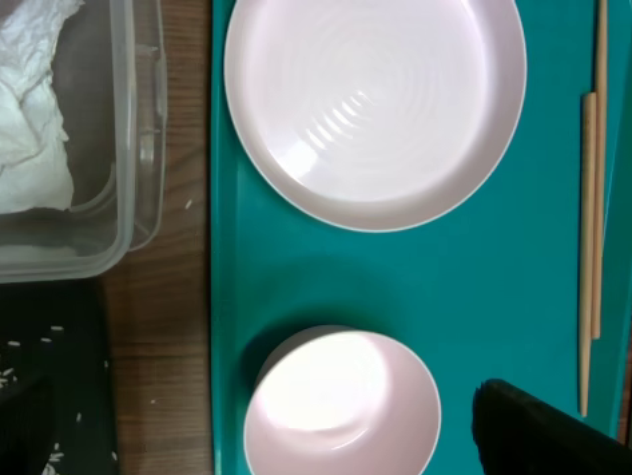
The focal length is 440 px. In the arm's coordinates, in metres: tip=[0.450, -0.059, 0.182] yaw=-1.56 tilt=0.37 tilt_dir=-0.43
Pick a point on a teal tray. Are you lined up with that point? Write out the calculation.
Teal tray: pixel (458, 285)
Going straight down, the gripper lands at: (219, 261)
Gap right in the image ≈ 0.169 m
Gap up in the image ≈ -0.021 m
Image right, in the arm's axes = (cos(yaw), sin(yaw)) = (cos(-1.56), sin(-1.56)) = (0.011, -1.000)
Image up, in the arm's axes = (-sin(yaw), cos(yaw)) = (1.000, 0.011)
Move = gap right · image right + gap up · image up = 0.169 · (0.011, -1.000) + (-0.021) · (1.000, 0.011) = (-0.019, -0.169) m
Target = tip + move = (0.450, -0.059) + (-0.019, -0.169) = (0.431, -0.228) m
Length of the move = √((-0.019)² + (-0.169)²) = 0.170 m
Lined up (within 0.02 m)? 0.170 ≥ 0.02, so no
